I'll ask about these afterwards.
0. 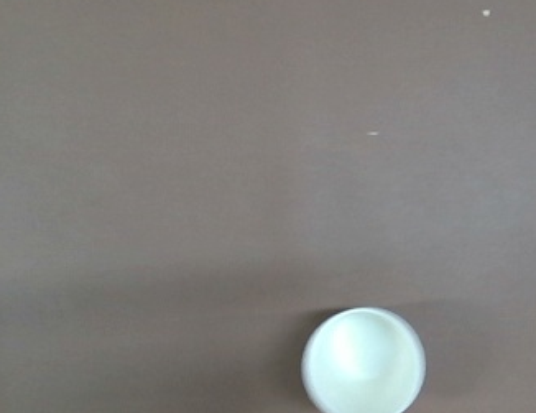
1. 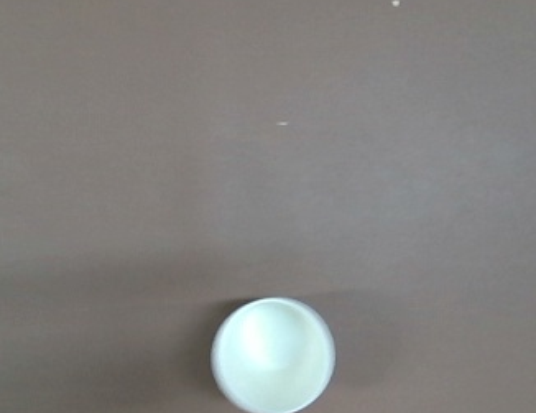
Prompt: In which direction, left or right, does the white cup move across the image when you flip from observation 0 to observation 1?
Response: Left

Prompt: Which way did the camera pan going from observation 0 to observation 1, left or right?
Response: Right

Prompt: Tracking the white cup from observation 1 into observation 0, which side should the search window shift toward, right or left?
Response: Right

